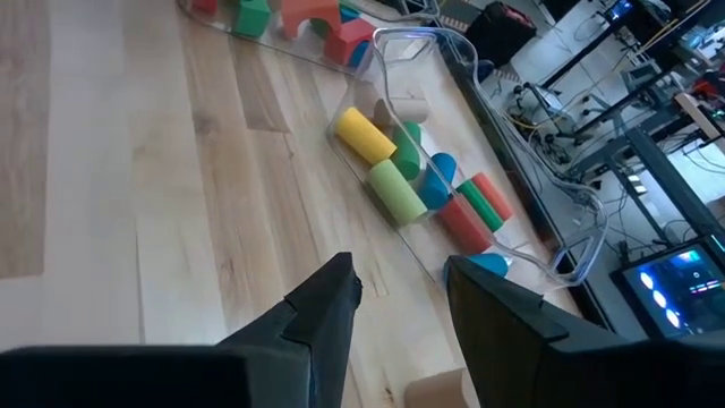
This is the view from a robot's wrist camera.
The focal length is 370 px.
In the wrist camera image, what side-to-side and up-down translation aligns the tool tip with the red block at [356, 30]?
[A] right: 2.7 cm, up: 9.6 cm [B] right: 2.7 cm, down: 9.6 cm [C] left: 2.7 cm, down: 9.6 cm [D] left: 2.7 cm, up: 9.6 cm
[D]
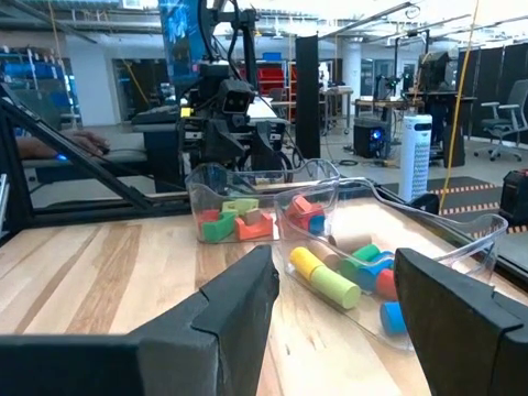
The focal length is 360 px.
In the wrist camera image, what side-to-side and up-down translation aligns the tool tip with the blue block at [391, 312]?
[A] left: 7.8 cm, up: 18.1 cm [B] left: 7.8 cm, down: 18.1 cm [C] right: 7.8 cm, up: 18.1 cm [D] right: 7.8 cm, down: 18.1 cm
[D]
